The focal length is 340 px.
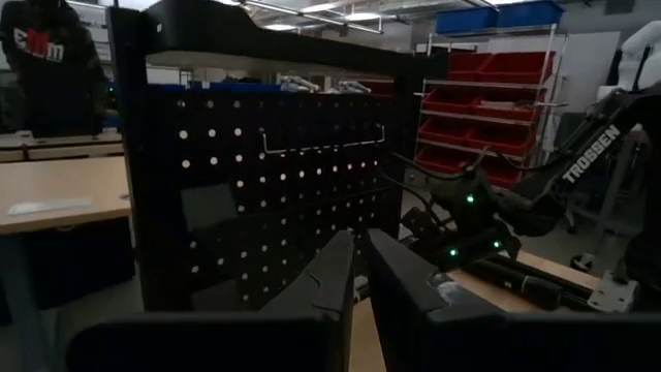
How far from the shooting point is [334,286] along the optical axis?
0.068 metres

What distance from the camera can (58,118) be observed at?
2.014 m

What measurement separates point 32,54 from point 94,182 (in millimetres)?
1323

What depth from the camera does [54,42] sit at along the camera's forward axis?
1.927 m

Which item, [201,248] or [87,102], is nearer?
[201,248]

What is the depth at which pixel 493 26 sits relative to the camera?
3310 millimetres

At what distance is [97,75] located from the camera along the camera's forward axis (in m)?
2.129

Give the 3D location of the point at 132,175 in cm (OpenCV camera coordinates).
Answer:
(-20.2, -1.4, 33.5)

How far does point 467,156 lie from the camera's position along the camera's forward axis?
3.662 m

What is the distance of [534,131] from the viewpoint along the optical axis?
3161 millimetres

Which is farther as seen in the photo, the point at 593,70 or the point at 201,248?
the point at 593,70

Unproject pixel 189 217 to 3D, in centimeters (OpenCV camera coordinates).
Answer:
(-16.0, 3.1, 37.1)

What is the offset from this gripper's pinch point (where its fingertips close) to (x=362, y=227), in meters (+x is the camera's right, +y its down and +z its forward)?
(0.042, 0.050, 0.486)

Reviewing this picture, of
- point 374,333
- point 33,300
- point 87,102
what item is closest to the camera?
point 374,333

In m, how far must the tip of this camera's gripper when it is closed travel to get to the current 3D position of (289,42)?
0.260

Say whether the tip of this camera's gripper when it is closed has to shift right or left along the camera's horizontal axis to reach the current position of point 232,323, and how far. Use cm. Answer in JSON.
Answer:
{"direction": "left", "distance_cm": 2.1}

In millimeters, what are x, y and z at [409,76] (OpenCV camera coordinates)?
(104, -152, 450)

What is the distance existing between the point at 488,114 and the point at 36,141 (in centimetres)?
359.9

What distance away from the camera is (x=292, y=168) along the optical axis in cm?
46.6

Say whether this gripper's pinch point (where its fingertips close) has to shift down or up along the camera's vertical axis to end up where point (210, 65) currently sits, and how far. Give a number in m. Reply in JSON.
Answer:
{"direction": "up", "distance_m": 0.140}

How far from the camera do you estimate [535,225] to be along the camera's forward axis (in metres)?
0.445

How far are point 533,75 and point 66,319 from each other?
3.891 m

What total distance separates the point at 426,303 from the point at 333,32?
588.4 cm

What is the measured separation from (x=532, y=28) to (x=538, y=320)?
397.2 centimetres

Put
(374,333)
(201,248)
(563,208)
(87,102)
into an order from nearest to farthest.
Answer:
(201,248) < (563,208) < (374,333) < (87,102)

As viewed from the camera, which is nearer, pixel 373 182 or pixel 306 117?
pixel 306 117

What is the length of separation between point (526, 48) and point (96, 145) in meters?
3.760
